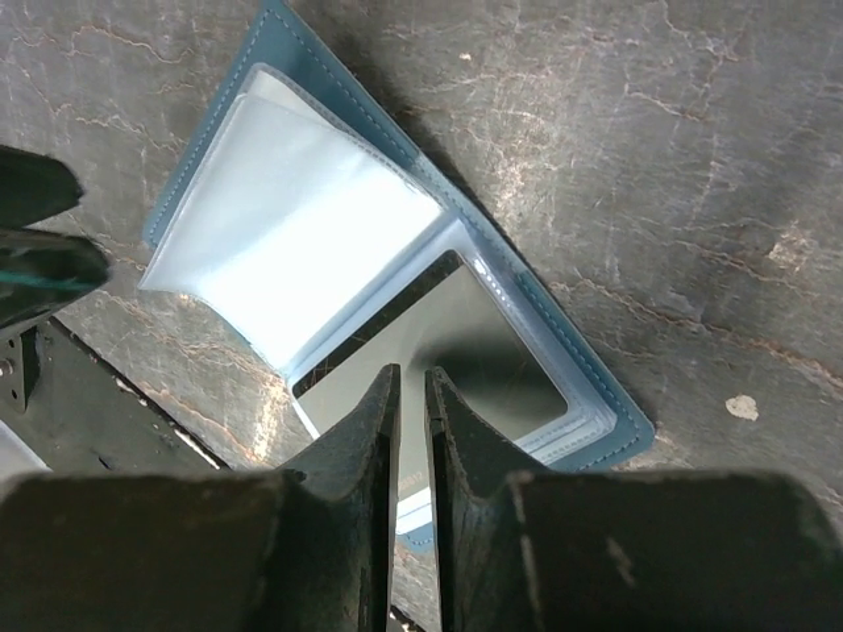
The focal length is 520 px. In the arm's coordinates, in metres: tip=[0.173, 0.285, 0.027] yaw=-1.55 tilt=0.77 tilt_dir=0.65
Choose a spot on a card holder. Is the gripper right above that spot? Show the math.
Card holder: pixel (311, 91)
Where the gripper would land: (441, 358)
Offset right in the picture ≈ -0.030 m
Offset up in the picture ≈ 0.080 m
Picture right, in the arm's axes = (cos(yaw), sin(yaw)) = (cos(-1.55), sin(-1.55)) = (0.021, -1.000)
Picture up, in the arm's axes = (-sin(yaw), cos(yaw)) = (1.000, 0.021)
Move = offset right × picture right + offset up × picture up = -0.030 × (0.021, -1.000) + 0.080 × (1.000, 0.021) = (0.079, 0.032) m
New position = tip + move = (0.173, 0.285) + (0.079, 0.032) = (0.252, 0.317) m
Length of the move = √(0.079² + 0.032²) = 0.085 m
Lined up (within 0.02 m)? 0.085 ≥ 0.02, so no
